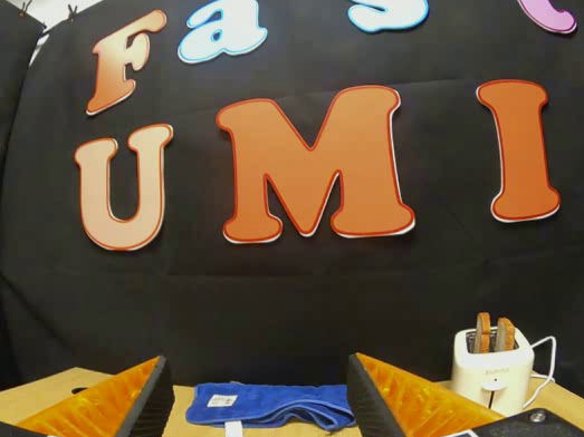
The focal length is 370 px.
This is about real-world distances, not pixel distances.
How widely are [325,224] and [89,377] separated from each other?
700 millimetres

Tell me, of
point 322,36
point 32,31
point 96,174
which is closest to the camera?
point 322,36

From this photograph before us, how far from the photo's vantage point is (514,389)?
352 millimetres

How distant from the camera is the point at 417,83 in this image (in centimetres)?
59.9

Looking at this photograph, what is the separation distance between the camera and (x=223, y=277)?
2.192ft

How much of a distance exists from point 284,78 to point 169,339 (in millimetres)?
670

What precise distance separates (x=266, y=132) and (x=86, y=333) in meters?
0.686

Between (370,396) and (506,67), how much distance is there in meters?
0.723

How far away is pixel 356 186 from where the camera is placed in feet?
2.004

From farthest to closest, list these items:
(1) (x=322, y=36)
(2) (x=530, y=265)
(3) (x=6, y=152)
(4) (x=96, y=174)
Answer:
1. (3) (x=6, y=152)
2. (4) (x=96, y=174)
3. (1) (x=322, y=36)
4. (2) (x=530, y=265)

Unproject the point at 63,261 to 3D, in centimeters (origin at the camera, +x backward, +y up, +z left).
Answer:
(-74.0, -12.8, 56.1)

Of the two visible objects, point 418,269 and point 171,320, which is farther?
point 171,320

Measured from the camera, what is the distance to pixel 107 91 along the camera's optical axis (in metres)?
0.791

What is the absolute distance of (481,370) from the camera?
1.249 ft

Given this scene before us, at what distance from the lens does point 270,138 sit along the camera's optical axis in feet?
2.157

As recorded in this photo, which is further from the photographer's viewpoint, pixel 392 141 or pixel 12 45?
pixel 12 45

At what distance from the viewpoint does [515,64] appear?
0.546 metres

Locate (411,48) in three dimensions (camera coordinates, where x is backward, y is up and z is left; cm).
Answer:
(-61.3, 38.4, -25.2)

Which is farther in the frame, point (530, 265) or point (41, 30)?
point (41, 30)

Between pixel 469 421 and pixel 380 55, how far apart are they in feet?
2.336

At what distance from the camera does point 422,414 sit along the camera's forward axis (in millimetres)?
96

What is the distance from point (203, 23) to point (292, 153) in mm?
494

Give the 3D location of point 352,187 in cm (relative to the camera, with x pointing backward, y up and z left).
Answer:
(-61.3, 6.0, -10.6)
